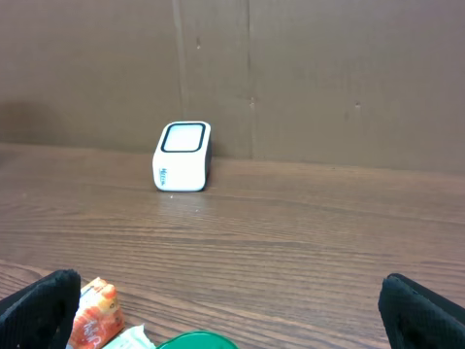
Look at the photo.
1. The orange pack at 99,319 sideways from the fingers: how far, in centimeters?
Left by 11.4 cm
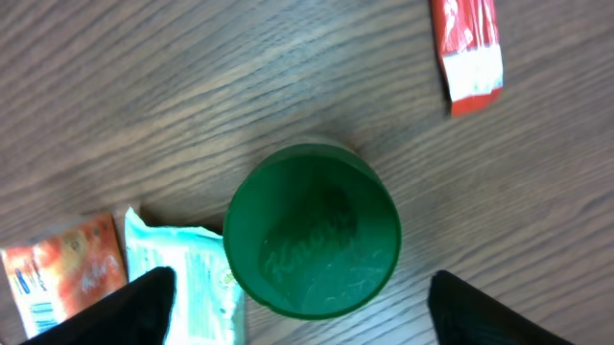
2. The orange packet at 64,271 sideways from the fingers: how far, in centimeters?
Left by 12.6 cm
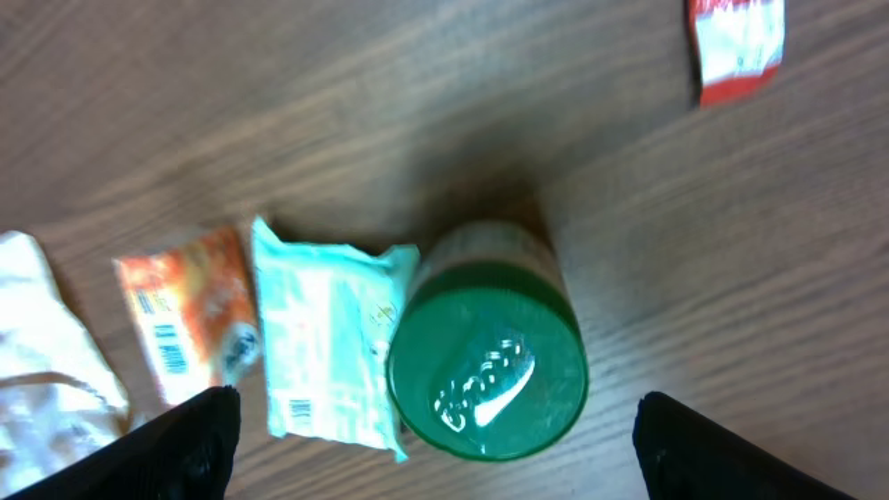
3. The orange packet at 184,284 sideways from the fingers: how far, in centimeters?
Left by 11.0 cm
